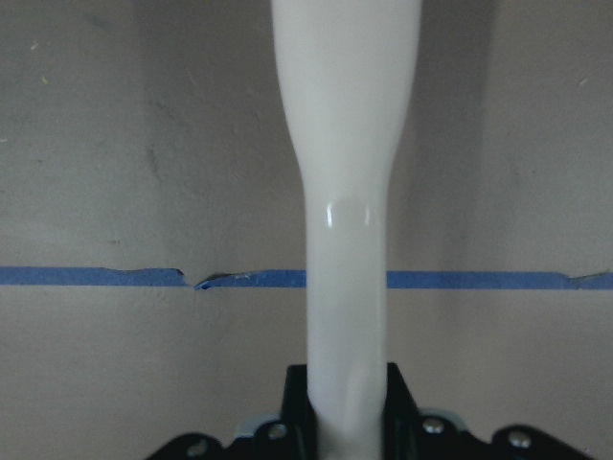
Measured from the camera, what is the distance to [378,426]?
134mm

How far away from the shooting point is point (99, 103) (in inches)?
7.35

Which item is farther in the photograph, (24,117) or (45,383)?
(45,383)

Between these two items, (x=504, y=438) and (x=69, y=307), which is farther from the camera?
(x=69, y=307)

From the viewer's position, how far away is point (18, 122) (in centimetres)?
18.9

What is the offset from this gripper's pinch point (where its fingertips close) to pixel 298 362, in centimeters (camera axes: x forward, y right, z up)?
(7.8, -1.7, -1.3)

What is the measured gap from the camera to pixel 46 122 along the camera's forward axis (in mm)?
189

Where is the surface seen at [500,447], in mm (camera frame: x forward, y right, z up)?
(105, 46, -51)

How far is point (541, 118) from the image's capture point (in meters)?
0.191

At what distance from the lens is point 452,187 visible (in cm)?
20.2

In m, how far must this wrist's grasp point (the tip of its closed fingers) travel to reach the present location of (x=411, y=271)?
0.079

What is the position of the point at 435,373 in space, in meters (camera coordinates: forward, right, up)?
(0.242, 0.070, -0.077)

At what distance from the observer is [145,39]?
6.99 inches

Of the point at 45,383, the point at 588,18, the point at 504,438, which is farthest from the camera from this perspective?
the point at 45,383

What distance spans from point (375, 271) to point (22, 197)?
16.8 centimetres

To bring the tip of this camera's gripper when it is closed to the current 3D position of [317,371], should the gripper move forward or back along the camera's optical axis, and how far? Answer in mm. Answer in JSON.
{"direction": "back", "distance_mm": 29}

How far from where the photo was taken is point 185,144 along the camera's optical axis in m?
0.194

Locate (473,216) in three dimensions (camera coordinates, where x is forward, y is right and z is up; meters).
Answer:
(0.208, 0.077, 0.007)

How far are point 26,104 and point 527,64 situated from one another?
210 mm

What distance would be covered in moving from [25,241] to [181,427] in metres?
0.132

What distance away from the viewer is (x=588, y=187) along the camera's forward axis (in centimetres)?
20.3

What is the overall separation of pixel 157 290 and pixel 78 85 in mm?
99

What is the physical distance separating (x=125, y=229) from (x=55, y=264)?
0.041 metres

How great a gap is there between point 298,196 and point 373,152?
80mm

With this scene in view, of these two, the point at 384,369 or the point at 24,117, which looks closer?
the point at 384,369

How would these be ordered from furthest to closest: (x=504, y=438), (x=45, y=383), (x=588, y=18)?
(x=45, y=383), (x=588, y=18), (x=504, y=438)

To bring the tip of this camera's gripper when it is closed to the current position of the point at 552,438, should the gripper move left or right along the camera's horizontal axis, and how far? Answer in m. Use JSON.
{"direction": "right", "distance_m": 0.047}
